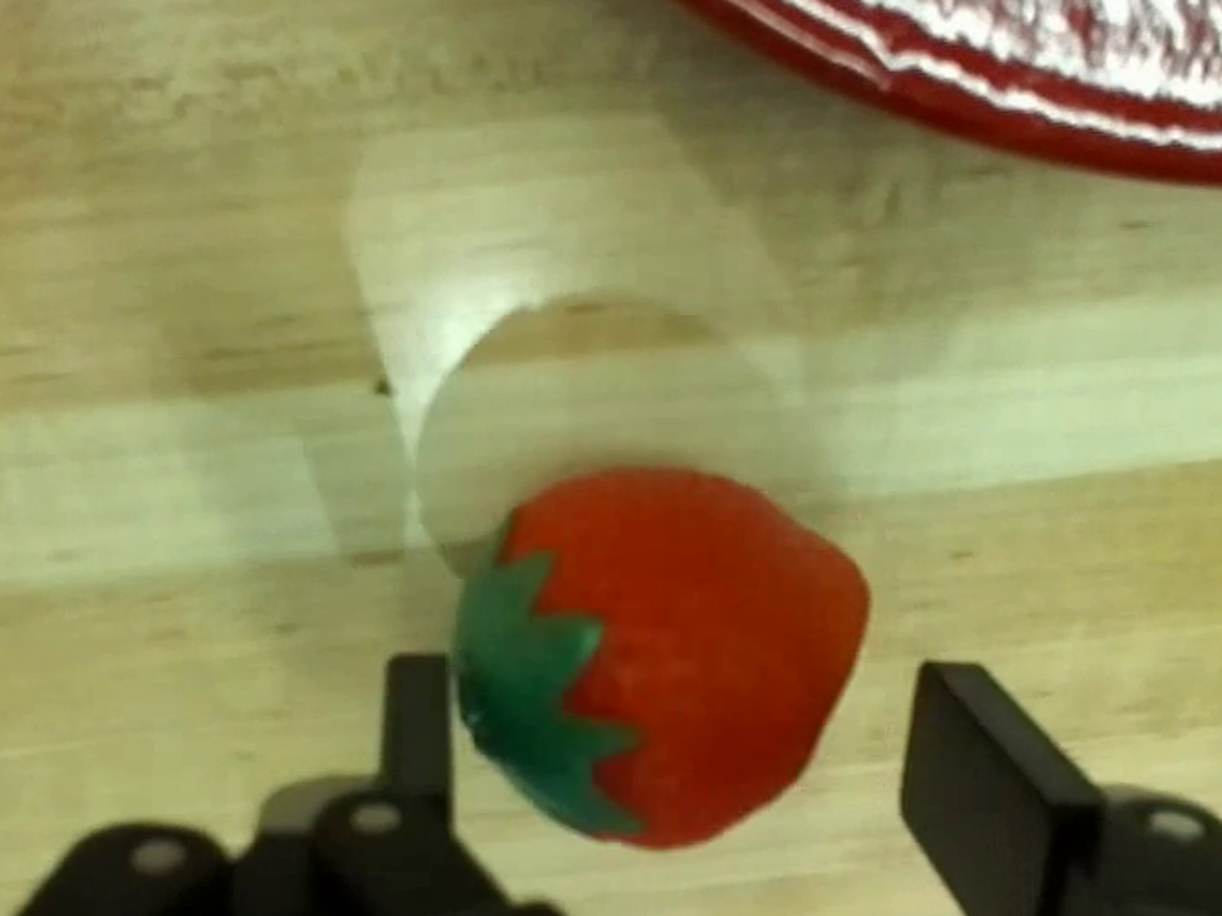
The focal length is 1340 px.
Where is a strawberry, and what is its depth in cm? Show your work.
Position in the image: (665, 656)
Edges: (562, 822), (733, 480)
Size in the image = sqrt((733 - 562)^2 + (822 - 480)^2) = 382 px
True size: about 4.5 cm
Distance = focal length * true size / size in the image = 1340 * 4.5 / 382 = 15.8 cm
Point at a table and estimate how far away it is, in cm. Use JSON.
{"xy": [6, 702], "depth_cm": 18.7}
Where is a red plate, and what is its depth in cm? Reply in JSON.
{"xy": [1199, 43], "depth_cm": 12.0}
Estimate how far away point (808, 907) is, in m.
0.230
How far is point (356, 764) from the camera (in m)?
0.200
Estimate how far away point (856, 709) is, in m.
0.202
